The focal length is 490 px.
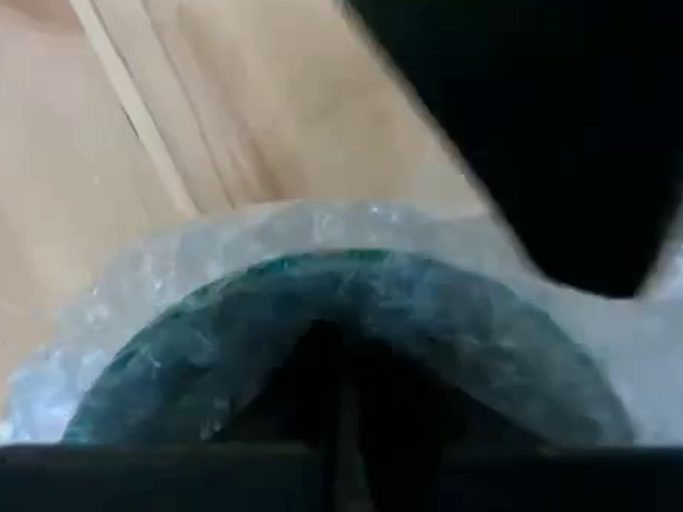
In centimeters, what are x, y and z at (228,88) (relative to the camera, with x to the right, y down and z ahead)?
(-4.0, -6.0, 17.0)

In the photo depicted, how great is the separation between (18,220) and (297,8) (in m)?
0.124

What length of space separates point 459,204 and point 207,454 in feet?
0.519

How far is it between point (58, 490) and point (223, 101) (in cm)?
15.5

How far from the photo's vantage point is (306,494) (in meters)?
0.036

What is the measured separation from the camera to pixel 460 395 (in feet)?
0.240

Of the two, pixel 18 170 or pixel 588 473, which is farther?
pixel 18 170

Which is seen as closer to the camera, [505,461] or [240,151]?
[505,461]

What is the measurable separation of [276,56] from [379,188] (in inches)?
2.35

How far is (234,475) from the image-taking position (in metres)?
0.034

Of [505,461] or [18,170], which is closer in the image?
[505,461]

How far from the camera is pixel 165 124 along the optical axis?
16.7 cm

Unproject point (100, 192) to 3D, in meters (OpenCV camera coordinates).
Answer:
(-0.085, -0.023, 0.164)

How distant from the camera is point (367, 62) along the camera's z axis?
0.577 feet

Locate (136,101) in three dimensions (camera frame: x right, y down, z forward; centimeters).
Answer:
(-7.2, -5.5, 16.6)

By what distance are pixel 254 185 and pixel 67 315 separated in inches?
3.14

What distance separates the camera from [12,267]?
0.161 meters

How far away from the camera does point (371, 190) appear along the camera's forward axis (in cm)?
17.6

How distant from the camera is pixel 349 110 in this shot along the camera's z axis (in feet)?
0.574

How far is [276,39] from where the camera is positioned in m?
0.172

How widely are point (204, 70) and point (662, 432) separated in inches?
8.65
